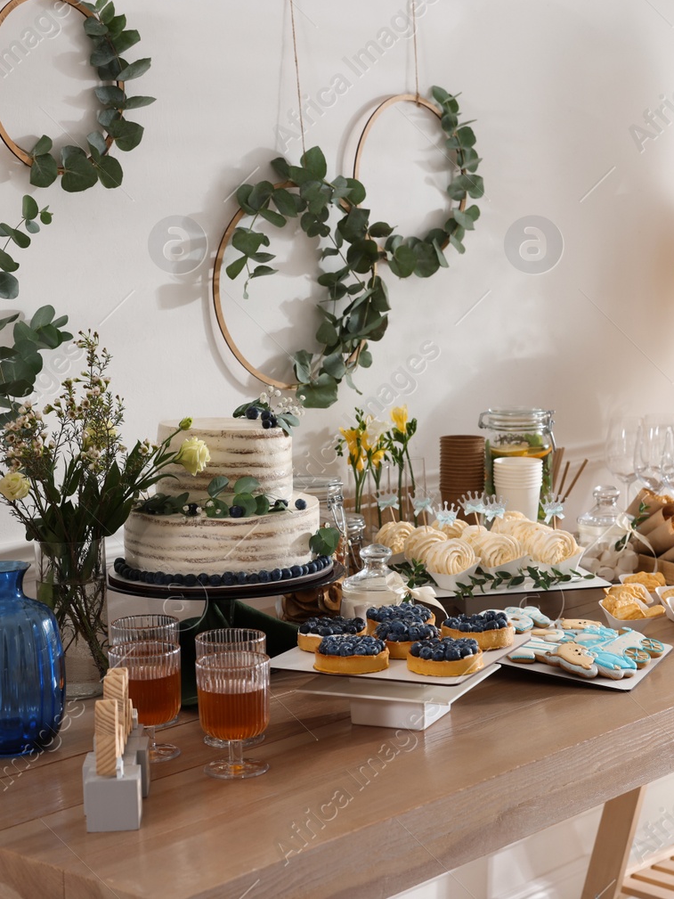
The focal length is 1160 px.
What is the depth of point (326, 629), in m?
1.682
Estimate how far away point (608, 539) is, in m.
2.369
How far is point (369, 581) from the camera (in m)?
1.875
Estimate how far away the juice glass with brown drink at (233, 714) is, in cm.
141.6
